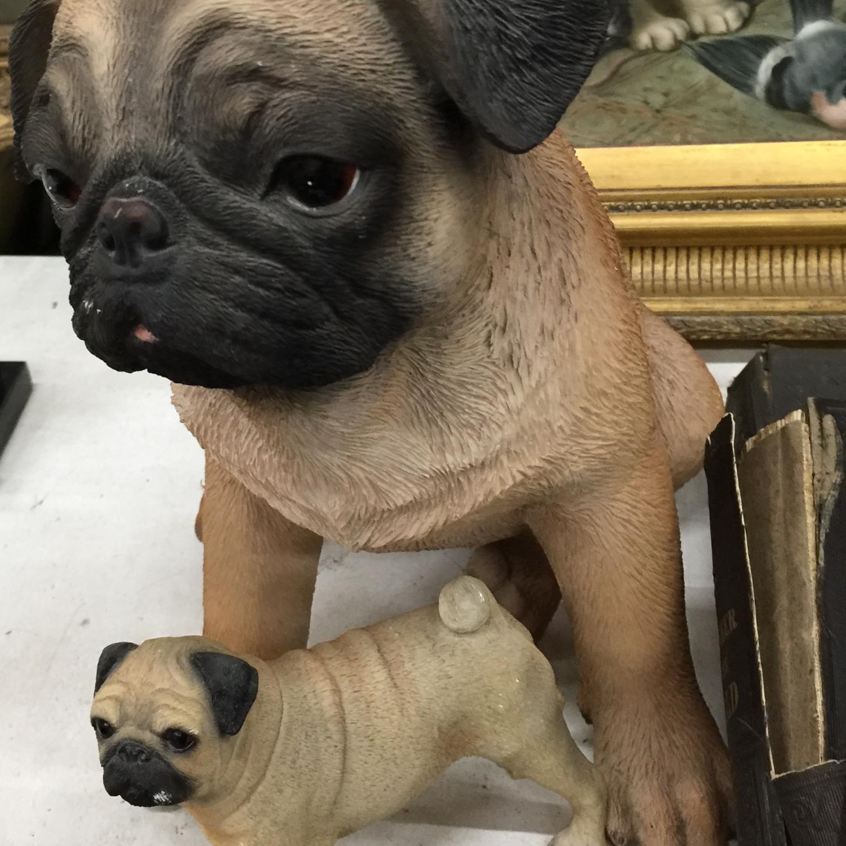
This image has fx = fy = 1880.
Q: How much is the distance from the large pug figurine seen at <380, 278> to the small pug figurine seen at <340, 737>?
A: 15.5 cm.
Q: Depth reading at the small pug figurine seen at <340, 737>?
A: 57.1 cm.
Q: depth from camera for the large pug figurine seen at <380, 278>
A: 49.9 cm.
